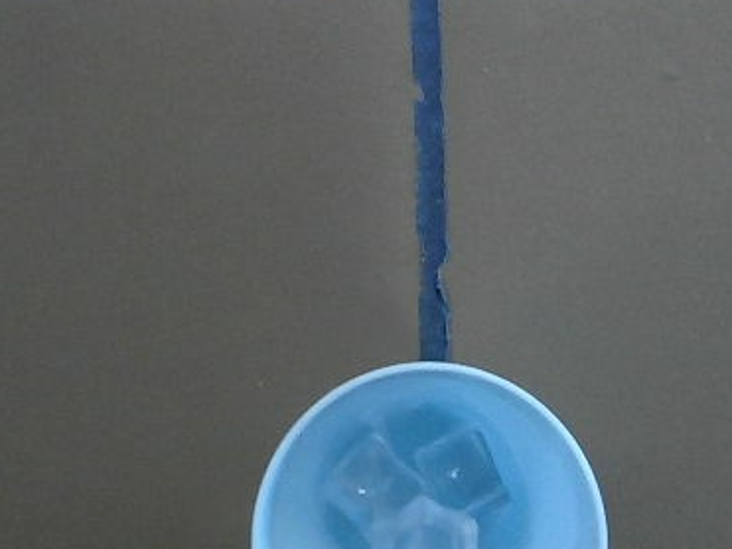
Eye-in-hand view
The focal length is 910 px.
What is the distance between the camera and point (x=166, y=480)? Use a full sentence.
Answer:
The z-distance from the camera to point (x=166, y=480) is 28.2 centimetres.
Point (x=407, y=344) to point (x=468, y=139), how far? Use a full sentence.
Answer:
The estimated distance from point (x=468, y=139) to point (x=407, y=344) is 6.9 centimetres.
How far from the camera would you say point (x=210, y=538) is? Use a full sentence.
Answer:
In camera coordinates, point (x=210, y=538) has a depth of 28.0 centimetres.
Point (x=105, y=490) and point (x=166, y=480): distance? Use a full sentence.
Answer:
Going straight from point (x=105, y=490) to point (x=166, y=480) covers 1.9 centimetres.
